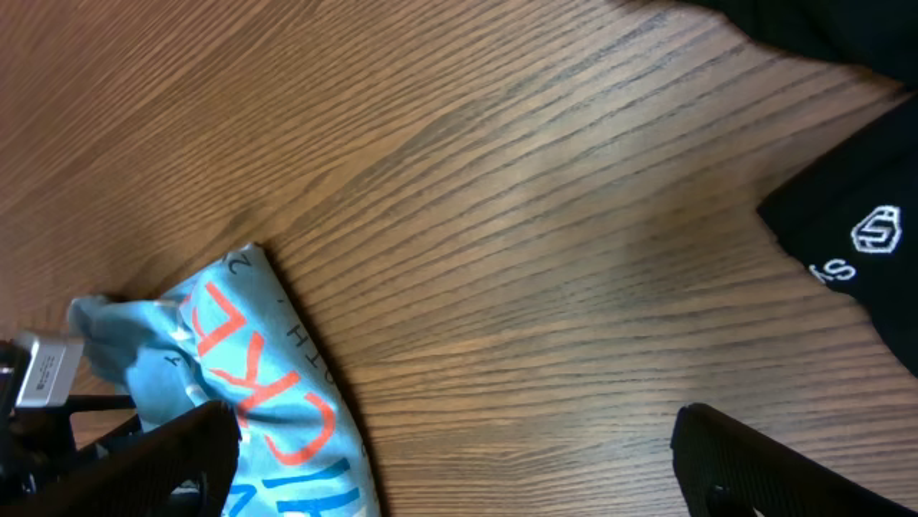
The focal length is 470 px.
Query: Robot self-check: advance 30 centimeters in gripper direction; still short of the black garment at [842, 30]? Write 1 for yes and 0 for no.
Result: 0
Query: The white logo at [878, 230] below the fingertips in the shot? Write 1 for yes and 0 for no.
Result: 0.
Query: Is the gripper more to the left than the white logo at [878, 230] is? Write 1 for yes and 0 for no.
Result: 1
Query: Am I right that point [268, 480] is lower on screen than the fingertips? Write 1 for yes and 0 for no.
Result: 1.
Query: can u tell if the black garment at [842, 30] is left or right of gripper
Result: For the black garment at [842, 30], it's right.
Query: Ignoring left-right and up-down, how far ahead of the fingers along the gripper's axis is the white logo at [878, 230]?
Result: Roughly 8.8 centimeters.
